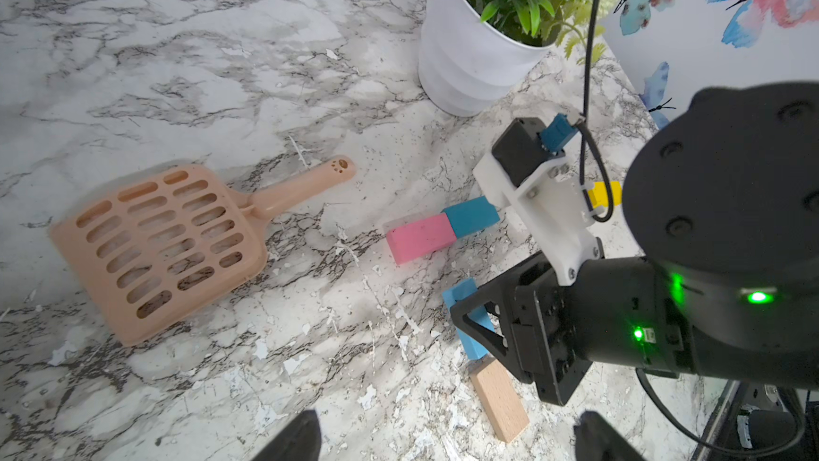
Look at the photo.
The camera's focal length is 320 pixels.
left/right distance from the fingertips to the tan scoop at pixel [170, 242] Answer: 17.9 cm left
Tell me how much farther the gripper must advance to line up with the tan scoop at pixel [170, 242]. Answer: 12.2 cm
